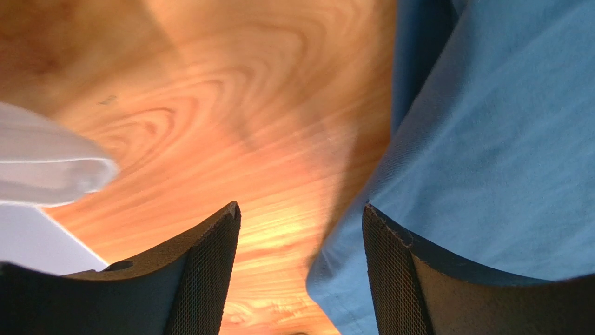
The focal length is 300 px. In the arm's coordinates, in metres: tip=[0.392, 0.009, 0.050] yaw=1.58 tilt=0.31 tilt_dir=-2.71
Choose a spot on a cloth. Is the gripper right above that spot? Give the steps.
Cloth: pixel (482, 180)
Where the gripper would land: (309, 166)
Gap right in the picture ≈ 0.100 m
Gap up in the picture ≈ -0.002 m
Picture right, in the arm's axes = (cos(yaw), sin(yaw)) = (cos(1.58), sin(1.58)) = (-0.009, 1.000)
Picture up, in the arm's axes = (-sin(yaw), cos(yaw)) = (-1.000, -0.009)
Move = gap right × picture right + gap up × picture up = 0.100 × (-0.009, 1.000) + (-0.002) × (-1.000, -0.009) = (0.001, 0.100) m
Goal = tip + move = (0.392, 0.009) + (0.001, 0.100) = (0.393, 0.109) m
Distance to move = √(0.001² + 0.100²) = 0.100 m
Lined up (within 0.02 m)? 0.100 ≥ 0.02, so no
